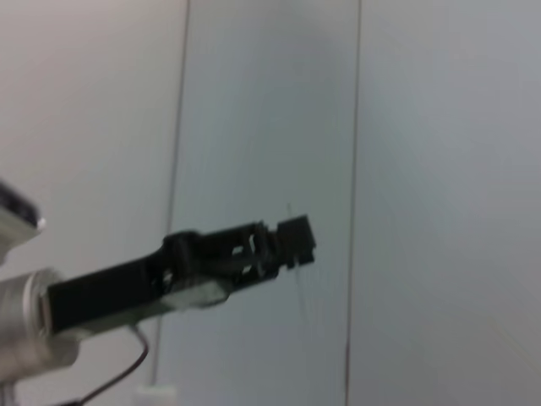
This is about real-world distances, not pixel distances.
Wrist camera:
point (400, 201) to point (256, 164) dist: 266 mm
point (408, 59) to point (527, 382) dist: 373 mm
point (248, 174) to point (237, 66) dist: 194 mm
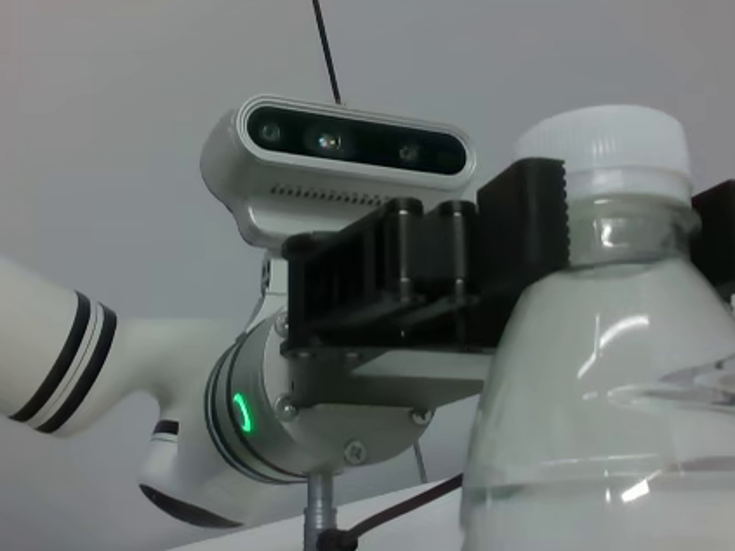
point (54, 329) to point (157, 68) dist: 342 mm
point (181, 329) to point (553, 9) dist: 412 mm
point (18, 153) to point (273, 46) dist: 183 mm
